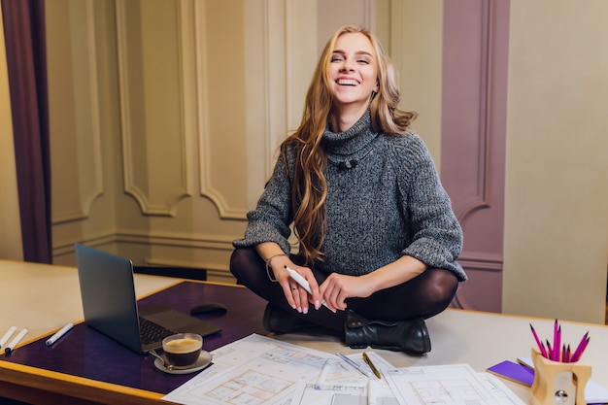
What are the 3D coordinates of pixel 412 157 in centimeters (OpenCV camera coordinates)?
(27, -11, 141)

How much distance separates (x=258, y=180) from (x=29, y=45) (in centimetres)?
124

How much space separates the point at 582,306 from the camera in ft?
7.96

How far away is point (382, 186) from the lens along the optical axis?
1426 millimetres

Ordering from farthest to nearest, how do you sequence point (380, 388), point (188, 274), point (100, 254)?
1. point (188, 274)
2. point (100, 254)
3. point (380, 388)

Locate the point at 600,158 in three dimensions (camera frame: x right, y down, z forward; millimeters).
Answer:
(1234, -182, 2318)

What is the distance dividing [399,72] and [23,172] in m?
1.79

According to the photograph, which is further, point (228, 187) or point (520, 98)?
point (228, 187)

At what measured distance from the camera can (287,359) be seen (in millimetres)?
1180

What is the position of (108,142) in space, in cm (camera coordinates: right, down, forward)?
(-115, -35, 328)

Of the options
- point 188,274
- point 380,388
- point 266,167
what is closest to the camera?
point 380,388

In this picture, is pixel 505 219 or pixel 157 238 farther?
pixel 157 238

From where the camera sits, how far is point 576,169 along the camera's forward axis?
2.36m

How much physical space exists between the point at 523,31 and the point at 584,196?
75 centimetres

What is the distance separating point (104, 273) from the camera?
4.28 ft

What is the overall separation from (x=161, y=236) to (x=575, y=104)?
225 cm

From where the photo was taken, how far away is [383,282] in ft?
4.10

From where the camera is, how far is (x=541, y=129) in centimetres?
239

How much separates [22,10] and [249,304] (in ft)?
6.00

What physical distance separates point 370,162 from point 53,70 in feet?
6.90

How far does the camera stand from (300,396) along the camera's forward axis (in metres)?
1.00

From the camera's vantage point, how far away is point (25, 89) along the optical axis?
2533 millimetres

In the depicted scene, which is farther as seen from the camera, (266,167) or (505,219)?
(266,167)
